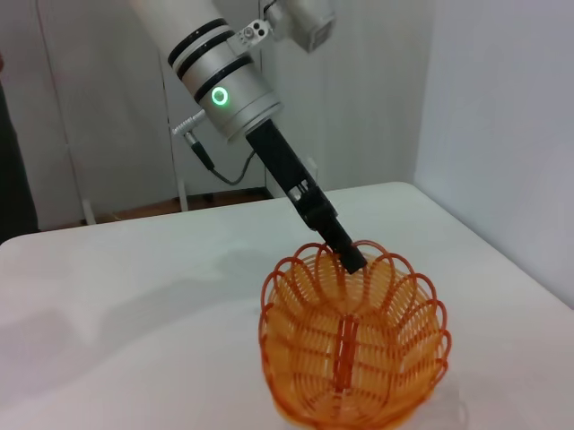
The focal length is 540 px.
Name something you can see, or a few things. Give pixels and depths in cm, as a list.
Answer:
- basket (354, 357): 46.1 cm

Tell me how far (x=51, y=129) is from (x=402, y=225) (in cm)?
147.8

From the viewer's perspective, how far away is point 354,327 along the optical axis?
0.48 meters

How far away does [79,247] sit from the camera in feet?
2.30

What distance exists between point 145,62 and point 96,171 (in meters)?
0.44

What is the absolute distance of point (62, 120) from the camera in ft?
6.07

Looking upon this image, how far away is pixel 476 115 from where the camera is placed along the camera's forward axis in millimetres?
732

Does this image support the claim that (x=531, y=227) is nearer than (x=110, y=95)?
Yes

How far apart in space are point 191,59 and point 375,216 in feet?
1.52

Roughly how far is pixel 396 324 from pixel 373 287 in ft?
0.13

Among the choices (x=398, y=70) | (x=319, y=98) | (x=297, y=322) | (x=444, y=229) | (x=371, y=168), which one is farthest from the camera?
(x=319, y=98)

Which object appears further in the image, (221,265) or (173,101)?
(173,101)

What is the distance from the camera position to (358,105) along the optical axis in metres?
1.31

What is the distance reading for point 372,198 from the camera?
85.3cm

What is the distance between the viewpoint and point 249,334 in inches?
22.17

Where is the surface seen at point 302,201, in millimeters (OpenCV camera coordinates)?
(8, -12, 427)

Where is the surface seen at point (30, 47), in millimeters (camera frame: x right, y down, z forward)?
(-815, -525, 1707)

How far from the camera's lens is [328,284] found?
488 millimetres
